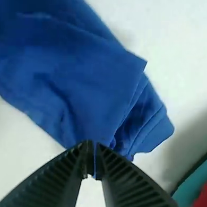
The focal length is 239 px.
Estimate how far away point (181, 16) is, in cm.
21.6
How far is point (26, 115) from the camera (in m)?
0.21
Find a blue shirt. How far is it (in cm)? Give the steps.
Position in the image: (49, 67)
Opposite edges: (19, 110), (88, 5)
Size in pixels = √((88 − 19)² + (110 − 5)²) = 126 px
Real size ≈ 10.4 cm
Depth = focal length × real size ÷ size in pixels = 239 × 10.4 ÷ 126 = 19.7 cm
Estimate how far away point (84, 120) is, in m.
0.20
